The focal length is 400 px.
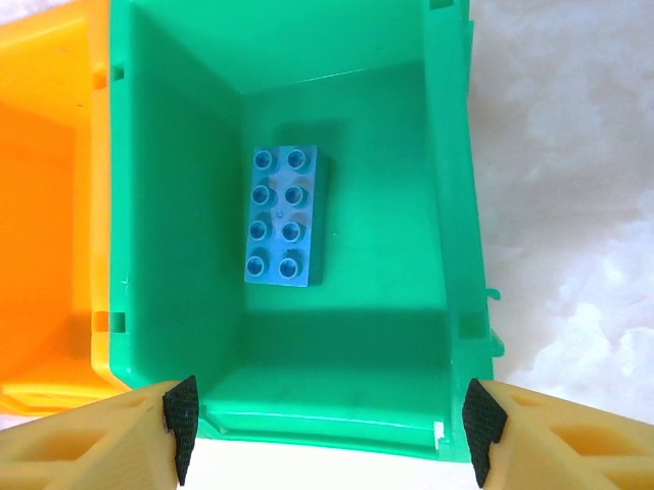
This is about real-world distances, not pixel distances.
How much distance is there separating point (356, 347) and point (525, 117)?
0.127m

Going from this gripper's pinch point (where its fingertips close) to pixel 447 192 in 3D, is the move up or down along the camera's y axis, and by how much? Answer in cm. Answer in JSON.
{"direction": "up", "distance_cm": 5.0}

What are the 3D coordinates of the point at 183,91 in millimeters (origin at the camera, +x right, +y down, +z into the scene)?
(-60, -67, 168)

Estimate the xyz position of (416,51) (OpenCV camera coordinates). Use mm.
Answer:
(40, -90, 181)

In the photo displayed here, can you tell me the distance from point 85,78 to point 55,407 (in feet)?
0.534

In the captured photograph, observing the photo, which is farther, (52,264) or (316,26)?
(52,264)

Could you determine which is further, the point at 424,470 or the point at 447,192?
the point at 424,470

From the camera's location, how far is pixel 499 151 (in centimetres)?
17.6

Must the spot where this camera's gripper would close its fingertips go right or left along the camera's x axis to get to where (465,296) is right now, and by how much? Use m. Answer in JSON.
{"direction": "right", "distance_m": 0.035}

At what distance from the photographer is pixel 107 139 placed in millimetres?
144

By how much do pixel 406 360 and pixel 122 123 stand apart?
149 millimetres

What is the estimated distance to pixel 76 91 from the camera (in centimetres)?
20.0

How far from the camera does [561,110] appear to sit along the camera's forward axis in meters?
0.169

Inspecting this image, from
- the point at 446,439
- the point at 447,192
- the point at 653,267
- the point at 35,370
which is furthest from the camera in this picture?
the point at 35,370

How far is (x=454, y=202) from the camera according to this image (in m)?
0.105

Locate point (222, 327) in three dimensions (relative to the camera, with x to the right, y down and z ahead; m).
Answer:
(-0.048, 0.036, 0.185)

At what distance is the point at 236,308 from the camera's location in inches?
7.78

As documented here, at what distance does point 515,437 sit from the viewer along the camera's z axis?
6.9 cm

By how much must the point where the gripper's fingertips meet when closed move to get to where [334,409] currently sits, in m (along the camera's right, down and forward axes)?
(0.002, 0.024, 0.055)

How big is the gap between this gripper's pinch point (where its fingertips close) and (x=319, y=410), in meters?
0.061

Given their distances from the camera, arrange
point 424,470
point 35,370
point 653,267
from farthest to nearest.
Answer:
1. point 35,370
2. point 424,470
3. point 653,267

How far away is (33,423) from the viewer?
0.229ft

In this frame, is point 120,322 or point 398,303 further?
point 398,303

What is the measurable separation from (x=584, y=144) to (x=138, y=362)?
0.632 ft

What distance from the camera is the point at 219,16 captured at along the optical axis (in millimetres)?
152

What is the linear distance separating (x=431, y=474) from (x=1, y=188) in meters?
0.261

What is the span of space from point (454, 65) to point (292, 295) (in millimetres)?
128
